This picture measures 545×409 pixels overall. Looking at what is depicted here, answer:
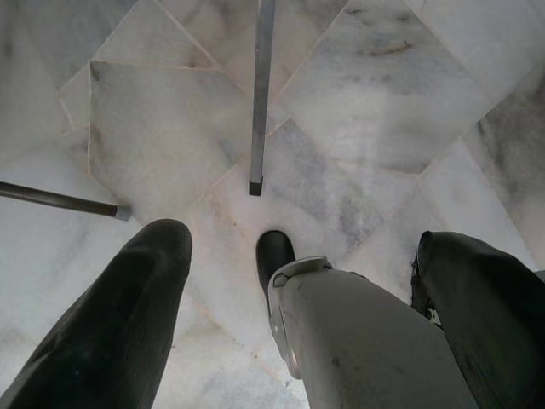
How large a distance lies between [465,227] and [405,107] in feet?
0.82

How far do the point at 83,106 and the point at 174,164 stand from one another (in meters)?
0.19

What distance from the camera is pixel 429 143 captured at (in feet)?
2.12

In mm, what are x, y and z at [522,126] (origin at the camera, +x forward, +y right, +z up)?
(657, 471, 148)

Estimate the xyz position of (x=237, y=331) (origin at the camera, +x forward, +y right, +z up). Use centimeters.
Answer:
(61.8, -6.7, -22.7)

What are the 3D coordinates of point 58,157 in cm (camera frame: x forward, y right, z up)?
(61.1, -38.3, 8.3)

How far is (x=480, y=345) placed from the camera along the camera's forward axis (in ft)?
0.24

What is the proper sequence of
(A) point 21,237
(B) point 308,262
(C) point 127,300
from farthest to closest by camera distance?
(A) point 21,237 → (B) point 308,262 → (C) point 127,300

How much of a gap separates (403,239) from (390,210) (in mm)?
56

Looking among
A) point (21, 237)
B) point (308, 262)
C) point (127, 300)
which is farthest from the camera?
point (21, 237)

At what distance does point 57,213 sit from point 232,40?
17.26 inches

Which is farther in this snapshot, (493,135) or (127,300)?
(493,135)

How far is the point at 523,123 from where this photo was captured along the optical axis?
657 mm

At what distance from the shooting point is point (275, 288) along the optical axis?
0.40m

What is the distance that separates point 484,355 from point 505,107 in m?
0.74

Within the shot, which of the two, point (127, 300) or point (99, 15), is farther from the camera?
point (99, 15)

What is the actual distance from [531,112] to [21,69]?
940 millimetres

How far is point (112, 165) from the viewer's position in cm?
61.5

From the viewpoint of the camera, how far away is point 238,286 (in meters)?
0.62

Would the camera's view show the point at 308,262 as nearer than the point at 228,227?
Yes

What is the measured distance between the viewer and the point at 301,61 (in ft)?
2.09

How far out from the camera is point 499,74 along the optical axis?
65.8 cm

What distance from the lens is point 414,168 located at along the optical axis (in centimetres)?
64.2
